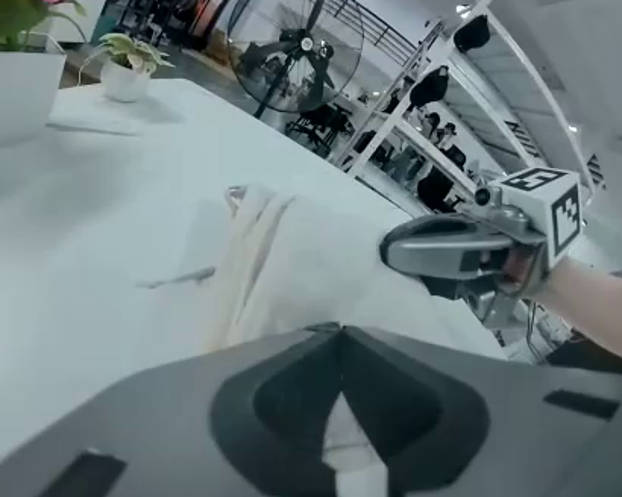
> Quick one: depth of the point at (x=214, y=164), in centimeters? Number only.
23.7
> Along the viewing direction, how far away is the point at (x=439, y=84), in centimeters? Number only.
85.5
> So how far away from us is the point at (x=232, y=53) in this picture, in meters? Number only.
0.862
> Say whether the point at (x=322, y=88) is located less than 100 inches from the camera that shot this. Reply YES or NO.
YES
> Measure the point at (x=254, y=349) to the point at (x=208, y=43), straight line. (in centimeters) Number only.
606.5
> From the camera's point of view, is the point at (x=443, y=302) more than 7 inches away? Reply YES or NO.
YES
